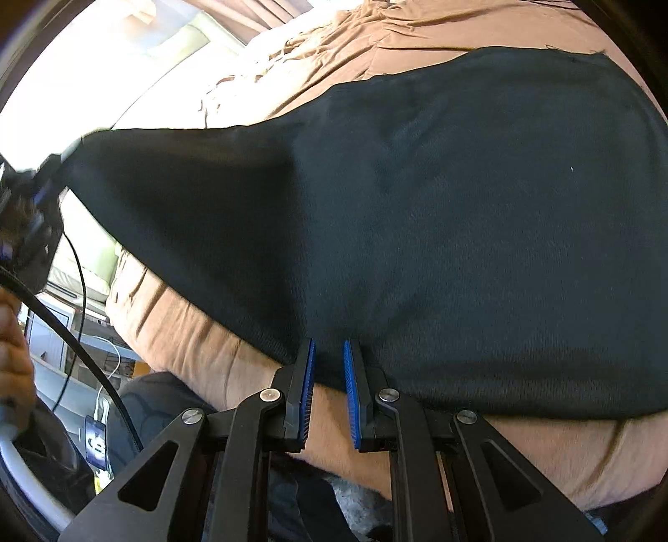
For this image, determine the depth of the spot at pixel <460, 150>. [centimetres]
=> 12.5 centimetres or so.
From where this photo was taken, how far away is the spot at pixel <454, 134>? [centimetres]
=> Looks like 13.1 centimetres.
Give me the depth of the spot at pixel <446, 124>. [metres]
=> Somewhere near 0.136 metres.
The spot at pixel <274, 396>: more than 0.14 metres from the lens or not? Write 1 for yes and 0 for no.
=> 0
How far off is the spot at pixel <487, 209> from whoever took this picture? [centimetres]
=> About 10.8 centimetres from the camera.
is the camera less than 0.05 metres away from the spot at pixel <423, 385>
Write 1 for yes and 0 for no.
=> 0
